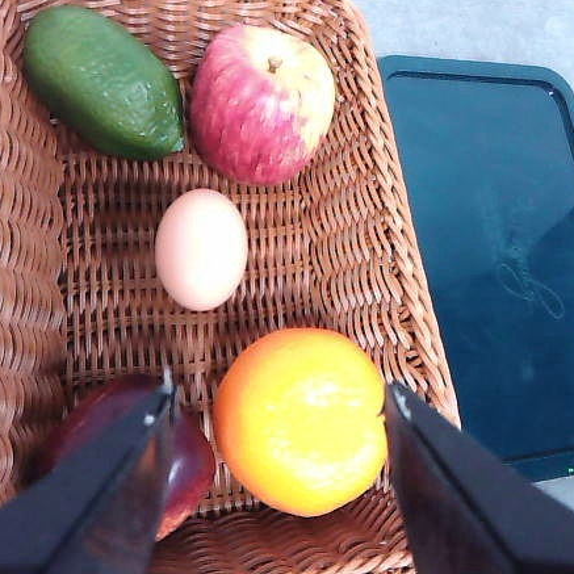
What depth does the camera see the green avocado-like fruit @ (104, 84) at (centimetres)? 26.9
Is the dark red fruit @ (193, 461) or is the apple the farther one from the camera? apple
I'm about to grab the apple. How wide is it (centimetres)? 6.9
